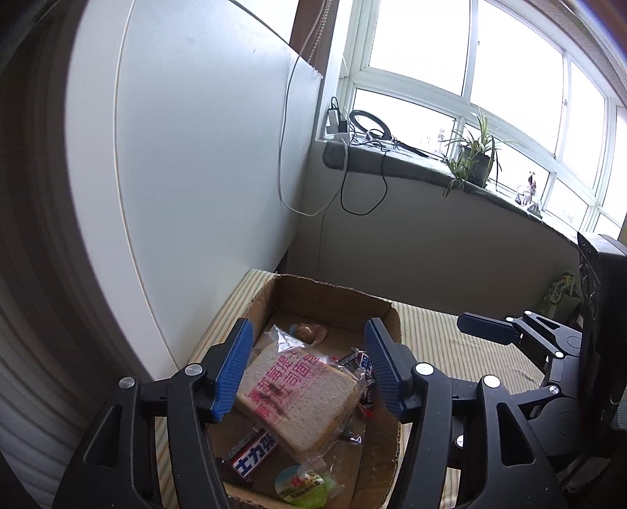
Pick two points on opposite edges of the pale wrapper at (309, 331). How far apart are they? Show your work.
True size: about 4.5 cm
Edges: (293, 323), (323, 339)
Size in the image = sqrt((323 - 293)^2 + (339 - 323)^2) = 34 px
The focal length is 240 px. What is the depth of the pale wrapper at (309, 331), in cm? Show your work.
Distance from the camera = focal length * true size / size in the image = 240 * 4.5 / 34 = 31.8 cm
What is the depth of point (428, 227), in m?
0.68
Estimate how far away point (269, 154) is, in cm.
37.3
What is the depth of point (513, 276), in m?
0.67
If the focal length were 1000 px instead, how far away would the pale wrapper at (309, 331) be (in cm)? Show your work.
Distance from the camera = focal length * true size / size in the image = 1000 * 4.5 / 34 = 132.4 cm
